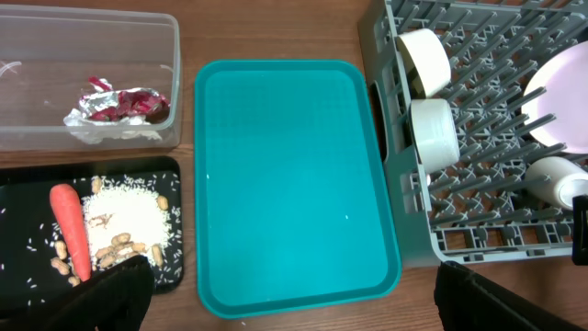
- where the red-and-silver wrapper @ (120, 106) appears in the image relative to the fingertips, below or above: Above
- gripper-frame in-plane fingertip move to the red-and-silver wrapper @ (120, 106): Left: 0.246 metres, down: 0.036 metres
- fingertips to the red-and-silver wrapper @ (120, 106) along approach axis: 0.342 metres
